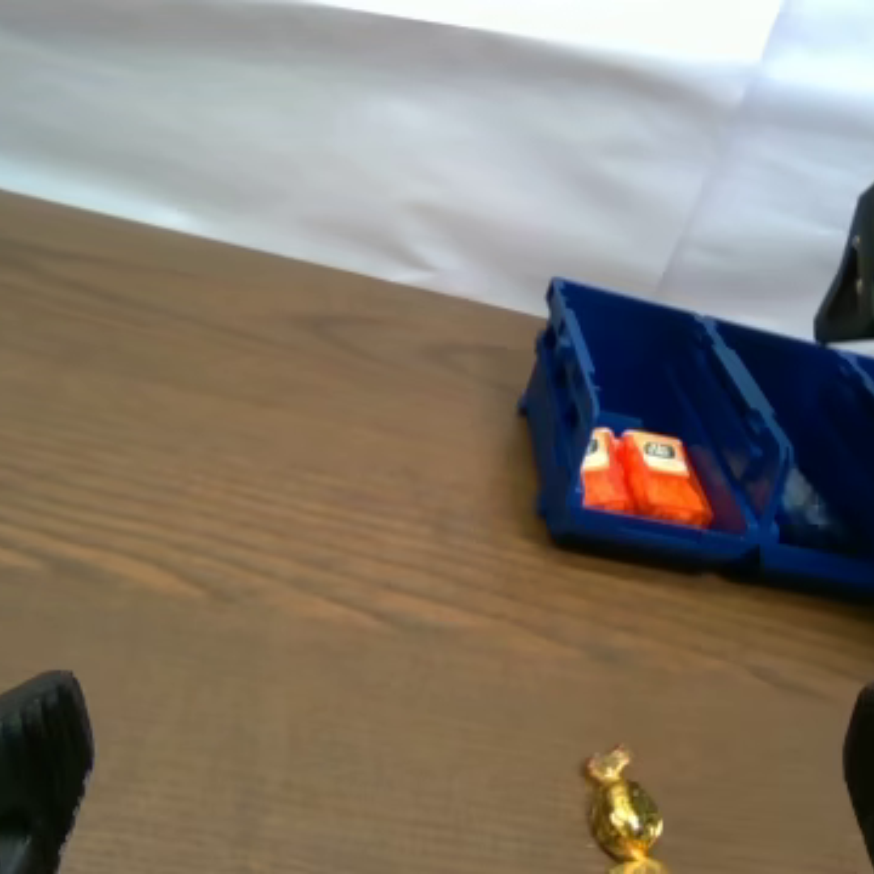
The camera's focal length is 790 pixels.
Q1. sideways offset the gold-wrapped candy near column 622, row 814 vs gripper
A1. right: 5.1 cm

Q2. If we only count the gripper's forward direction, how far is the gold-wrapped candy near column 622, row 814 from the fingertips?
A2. 11.5 cm

